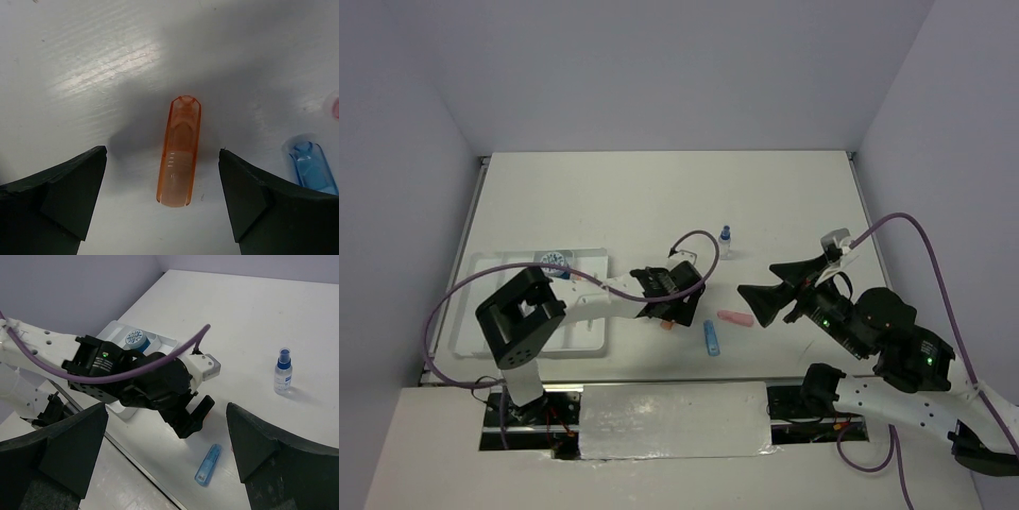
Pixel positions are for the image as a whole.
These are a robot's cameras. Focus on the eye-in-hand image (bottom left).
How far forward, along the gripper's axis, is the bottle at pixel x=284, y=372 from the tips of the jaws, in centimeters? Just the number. 18.5
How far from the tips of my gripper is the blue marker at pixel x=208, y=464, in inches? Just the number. 12.3
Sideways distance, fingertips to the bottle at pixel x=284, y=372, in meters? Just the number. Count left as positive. -0.214
